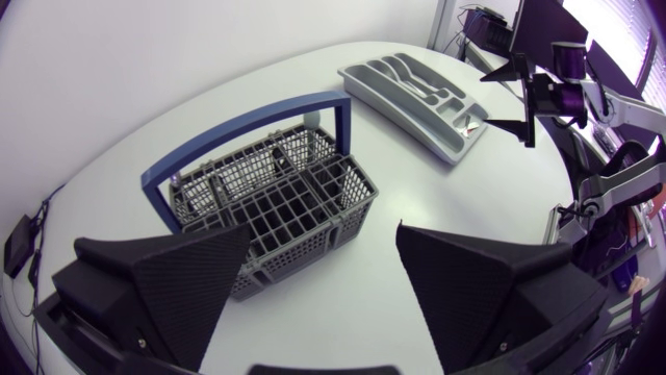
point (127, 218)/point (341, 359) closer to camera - point (341, 359)
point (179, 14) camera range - 39.5 cm
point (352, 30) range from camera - 82.3 cm
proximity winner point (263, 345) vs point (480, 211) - point (263, 345)
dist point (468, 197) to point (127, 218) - 66.9 cm
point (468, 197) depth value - 39.7 cm
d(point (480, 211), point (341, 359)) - 35.4 cm
